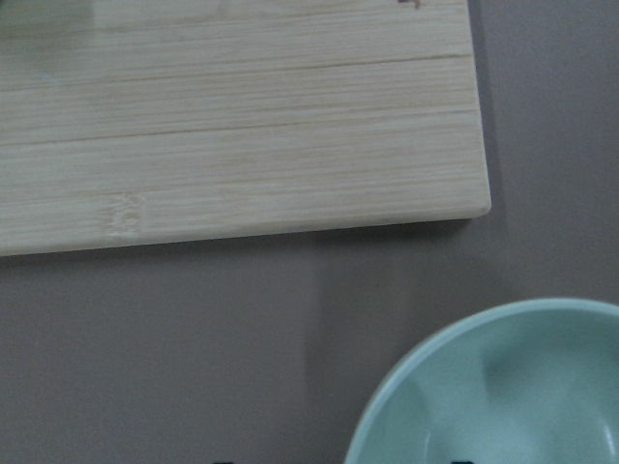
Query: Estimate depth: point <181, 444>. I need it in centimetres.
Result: 18.2 centimetres, roughly.
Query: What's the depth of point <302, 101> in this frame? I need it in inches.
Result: About 7.0 inches from the camera.
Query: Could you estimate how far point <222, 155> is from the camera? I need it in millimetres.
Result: That's 177 millimetres.
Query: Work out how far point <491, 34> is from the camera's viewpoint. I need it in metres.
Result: Its depth is about 0.197 metres.
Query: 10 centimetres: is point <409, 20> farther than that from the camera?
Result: Yes.
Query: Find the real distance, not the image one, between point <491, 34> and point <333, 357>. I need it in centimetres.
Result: Best guess: 15.5 centimetres.
